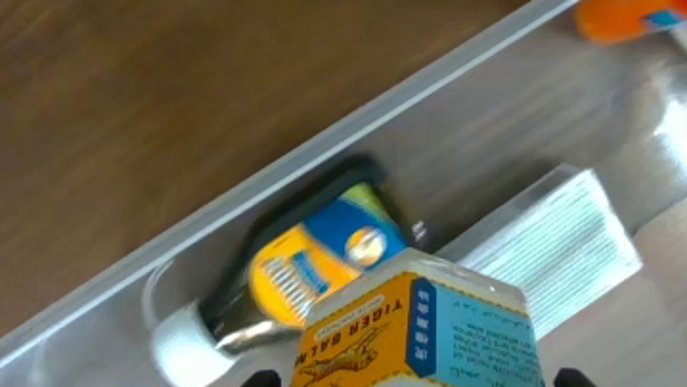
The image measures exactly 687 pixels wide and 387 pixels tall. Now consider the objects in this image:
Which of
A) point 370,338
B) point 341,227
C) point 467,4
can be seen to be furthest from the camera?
point 467,4

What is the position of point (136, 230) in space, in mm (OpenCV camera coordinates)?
(-86, 16, 276)

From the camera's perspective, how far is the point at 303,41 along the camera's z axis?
26.0 centimetres

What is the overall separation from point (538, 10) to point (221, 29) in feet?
0.438

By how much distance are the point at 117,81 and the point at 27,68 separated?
3.5 cm

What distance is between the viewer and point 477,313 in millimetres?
91

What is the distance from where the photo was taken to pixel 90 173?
10.73 inches

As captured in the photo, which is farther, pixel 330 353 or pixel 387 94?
pixel 387 94

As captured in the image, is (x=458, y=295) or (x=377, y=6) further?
(x=377, y=6)

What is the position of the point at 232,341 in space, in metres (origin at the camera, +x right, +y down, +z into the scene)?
(-0.041, 0.056, 0.244)

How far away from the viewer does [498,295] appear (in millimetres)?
97

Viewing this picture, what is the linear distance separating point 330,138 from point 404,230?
0.055 m

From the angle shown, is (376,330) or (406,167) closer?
(376,330)

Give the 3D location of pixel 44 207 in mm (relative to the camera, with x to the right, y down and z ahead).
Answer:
(-123, 6, 277)

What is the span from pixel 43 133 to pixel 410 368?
23.7 centimetres

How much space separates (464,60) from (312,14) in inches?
2.60

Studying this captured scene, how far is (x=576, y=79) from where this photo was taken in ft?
0.865

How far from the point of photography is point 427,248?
0.910 feet

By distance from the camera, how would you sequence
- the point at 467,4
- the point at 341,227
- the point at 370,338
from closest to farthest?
the point at 370,338
the point at 341,227
the point at 467,4

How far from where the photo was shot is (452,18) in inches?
10.18

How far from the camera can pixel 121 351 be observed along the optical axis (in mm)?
285

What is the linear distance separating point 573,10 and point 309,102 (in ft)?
0.395

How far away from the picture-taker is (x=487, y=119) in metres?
0.267
